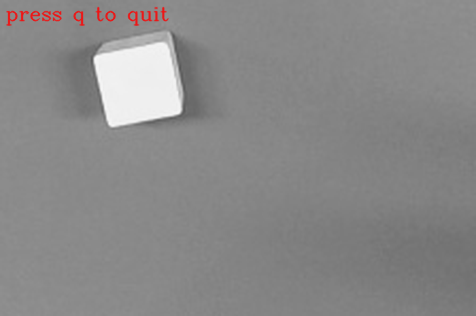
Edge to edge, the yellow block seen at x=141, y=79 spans 2.1 inches.
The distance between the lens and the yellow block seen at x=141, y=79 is 20.7 inches.
